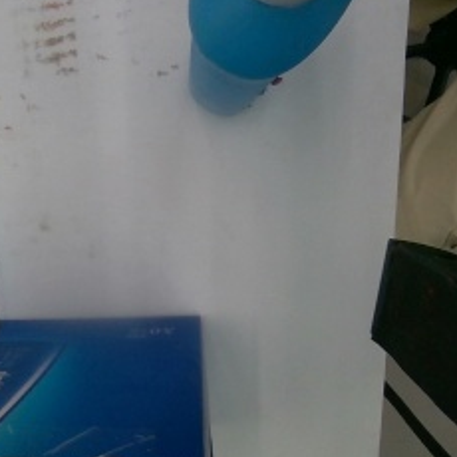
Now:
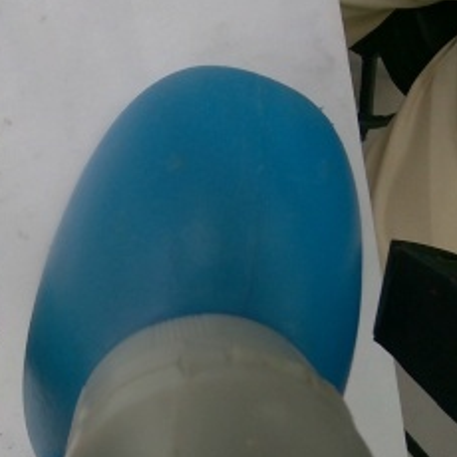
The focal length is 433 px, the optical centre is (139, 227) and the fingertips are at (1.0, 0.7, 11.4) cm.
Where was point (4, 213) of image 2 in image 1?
[125, 42]
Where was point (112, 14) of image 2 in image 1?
out of view
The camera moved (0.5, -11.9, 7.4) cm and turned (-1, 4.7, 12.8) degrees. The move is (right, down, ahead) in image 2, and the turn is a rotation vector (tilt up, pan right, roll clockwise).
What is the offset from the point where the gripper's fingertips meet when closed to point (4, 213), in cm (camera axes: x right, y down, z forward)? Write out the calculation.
Same point in image 1: (125, 42)
Lens distortion: small
With the camera's turn undone = (125, 42) rotated by (1, -4.7, -12.8) degrees = (47, 43)
Parallax in y = 43 − 213 = -170 px
Pixels from centre = 43 − 227 = -184 px
Depth = (focal length × move down − pixels from centre × move ahead) / parallax = (433 × (-11.9) − (-184) × 7.4) / (-170) = (-5152.7 − (-1361.6)) / (-170) = -3791.1 / (-170) = 22.3 cm
Right of the camera = (x − centre x) × depth / focal length = (4 − 139) × 22.3 / 433 = -7.0 cm
Down from the camera = (y − centre y) × depth / focal length = (213 − 227) × 22.3 / 433 = -0.7 cm
From the fingertips = (right, down, depth) − fingertips = (-7.0, -0.7, 22.3) − (1.0, 0.7, 11.4) = (-8.0, -1.4, 10.9) cm
If I closed now, would that point be between the fingertips? no
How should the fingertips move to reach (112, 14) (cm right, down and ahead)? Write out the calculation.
Same point in image 1: out of view, so can't triangulate
Estimated depth ≈ 21.3 cm
Right of the camera = (x − centre x) × depth / focal length = (112 − 139) × 21.3 / 433 = -1.3 cm
Down from the camera = (y − centre y) × depth / focal length = (14 − 227) × 21.3 / 433 = -10.5 cm
From the fingertips = (right, down, depth) − fingertips = (-1.3, -10.5, 21.3) − (1.0, 0.7, 11.4) = (-2.3, -11.2, 9.9) cm
If I closed now, would that point be between the fingertips? no
